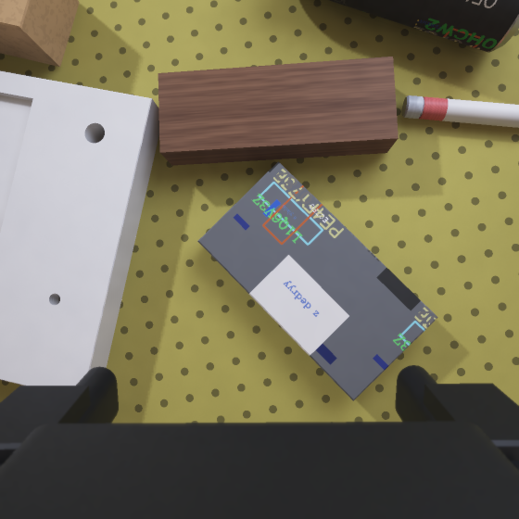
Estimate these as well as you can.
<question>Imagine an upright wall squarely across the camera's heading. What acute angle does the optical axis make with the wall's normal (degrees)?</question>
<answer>85</answer>
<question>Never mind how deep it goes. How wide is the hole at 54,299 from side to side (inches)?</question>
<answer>0.3</answer>
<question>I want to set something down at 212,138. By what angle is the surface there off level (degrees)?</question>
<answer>0</answer>
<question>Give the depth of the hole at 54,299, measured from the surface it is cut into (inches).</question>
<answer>0.4</answer>
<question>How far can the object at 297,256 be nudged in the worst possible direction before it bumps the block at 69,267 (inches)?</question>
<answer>1.7</answer>
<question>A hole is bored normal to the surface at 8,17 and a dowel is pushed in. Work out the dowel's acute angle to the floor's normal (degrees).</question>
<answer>0</answer>
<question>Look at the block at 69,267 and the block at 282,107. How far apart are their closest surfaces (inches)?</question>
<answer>0.2</answer>
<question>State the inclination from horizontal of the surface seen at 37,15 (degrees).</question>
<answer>90</answer>
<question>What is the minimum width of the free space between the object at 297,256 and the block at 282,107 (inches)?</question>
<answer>0.3</answer>
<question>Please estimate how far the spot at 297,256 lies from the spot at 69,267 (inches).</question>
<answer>5.1</answer>
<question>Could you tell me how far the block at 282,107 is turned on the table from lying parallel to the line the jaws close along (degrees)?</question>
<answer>2</answer>
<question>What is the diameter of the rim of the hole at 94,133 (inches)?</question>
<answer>0.5</answer>
